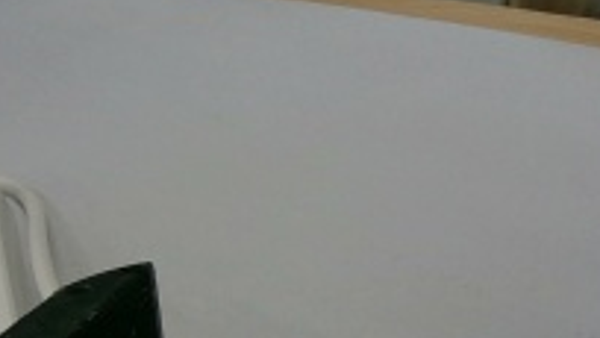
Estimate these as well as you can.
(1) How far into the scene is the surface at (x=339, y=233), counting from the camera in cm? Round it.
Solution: roughly 27 centimetres
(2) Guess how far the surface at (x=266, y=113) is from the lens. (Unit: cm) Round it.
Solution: roughly 37 centimetres
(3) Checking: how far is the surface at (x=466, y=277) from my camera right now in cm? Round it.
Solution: roughly 24 centimetres
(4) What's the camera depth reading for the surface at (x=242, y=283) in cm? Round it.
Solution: roughly 25 centimetres
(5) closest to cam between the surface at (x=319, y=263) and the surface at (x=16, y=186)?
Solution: the surface at (x=319, y=263)
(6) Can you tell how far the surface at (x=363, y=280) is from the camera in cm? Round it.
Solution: roughly 24 centimetres
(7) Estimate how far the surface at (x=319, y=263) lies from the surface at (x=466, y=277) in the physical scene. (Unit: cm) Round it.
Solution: roughly 6 centimetres
